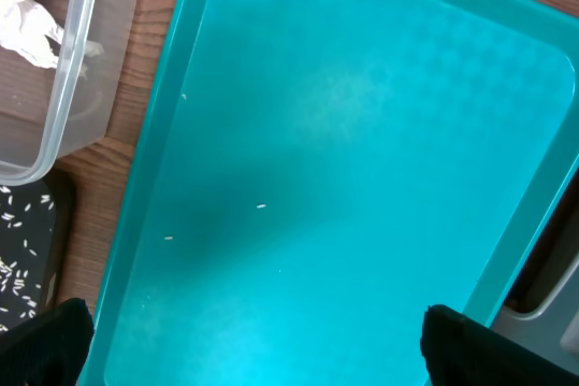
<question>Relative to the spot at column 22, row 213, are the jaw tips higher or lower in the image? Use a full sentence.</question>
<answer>The jaw tips are lower in the image.</answer>
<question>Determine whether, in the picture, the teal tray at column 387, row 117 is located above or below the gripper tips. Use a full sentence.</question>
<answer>In the picture, the teal tray at column 387, row 117 is above the gripper tips.</answer>
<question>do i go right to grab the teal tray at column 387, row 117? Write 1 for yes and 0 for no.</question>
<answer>1</answer>
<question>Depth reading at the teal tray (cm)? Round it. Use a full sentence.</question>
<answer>The range from the camera to the teal tray is 25 centimetres.</answer>
